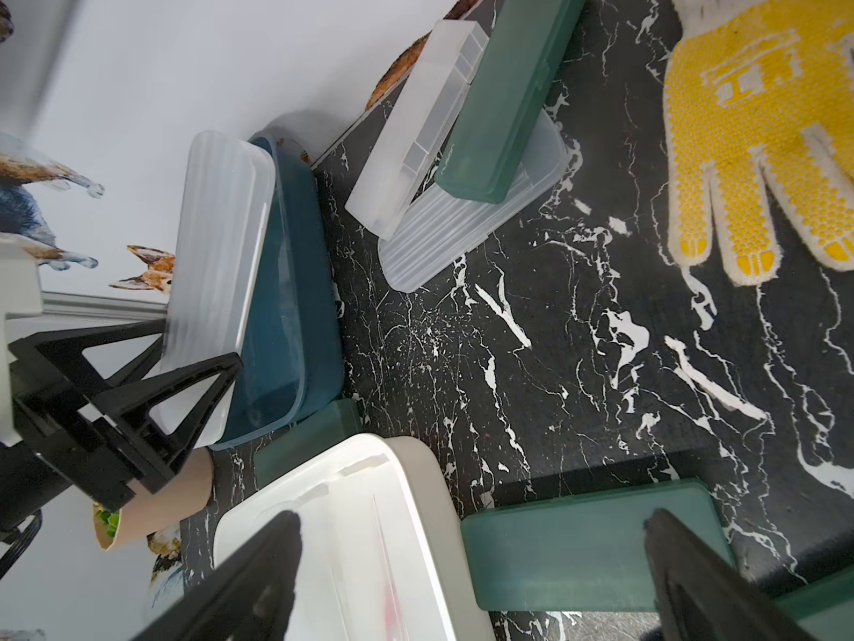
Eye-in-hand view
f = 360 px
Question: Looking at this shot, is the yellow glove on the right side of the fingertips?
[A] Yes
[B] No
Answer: A

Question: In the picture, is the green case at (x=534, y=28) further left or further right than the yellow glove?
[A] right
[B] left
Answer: B

